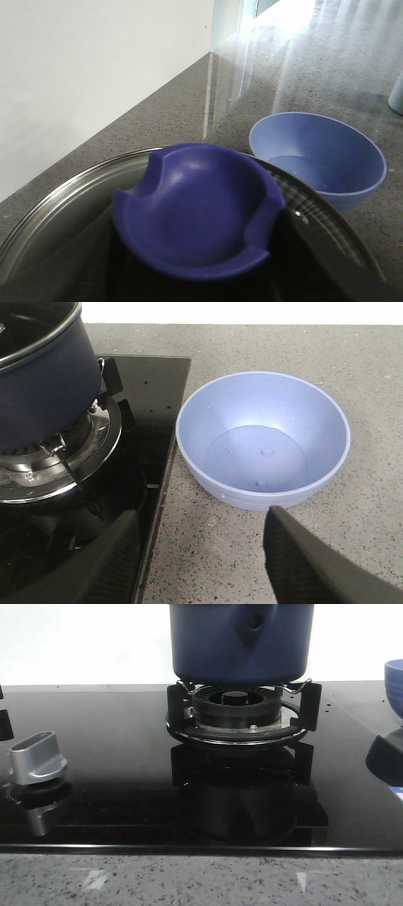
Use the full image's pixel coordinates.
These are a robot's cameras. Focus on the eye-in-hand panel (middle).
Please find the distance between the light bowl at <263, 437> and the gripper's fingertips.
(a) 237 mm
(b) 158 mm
a
